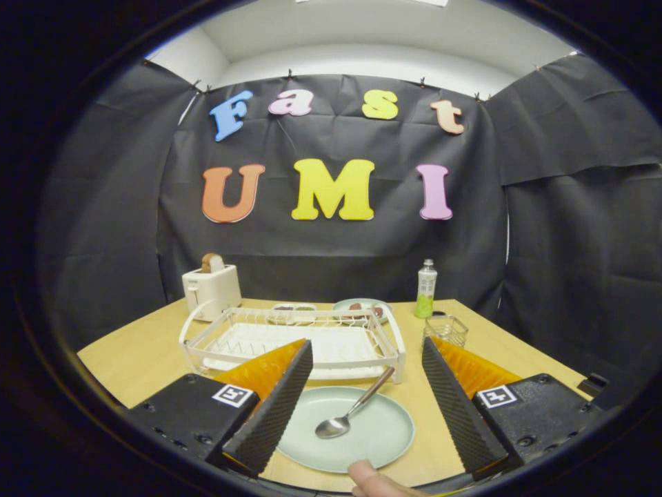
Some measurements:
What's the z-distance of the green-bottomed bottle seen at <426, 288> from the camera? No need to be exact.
That's 24 inches.
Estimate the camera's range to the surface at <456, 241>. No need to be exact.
Close to 35 inches.
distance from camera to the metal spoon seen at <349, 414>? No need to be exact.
Estimated at 9 inches.
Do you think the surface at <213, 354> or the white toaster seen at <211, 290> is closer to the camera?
The surface at <213, 354> is nearer the lens.
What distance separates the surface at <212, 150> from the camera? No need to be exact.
That's 35 inches.
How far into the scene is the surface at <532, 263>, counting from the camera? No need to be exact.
I'd estimate 26 inches.
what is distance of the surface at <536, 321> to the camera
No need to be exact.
It's roughly 23 inches from the lens.
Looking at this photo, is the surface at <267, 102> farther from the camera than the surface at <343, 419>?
yes
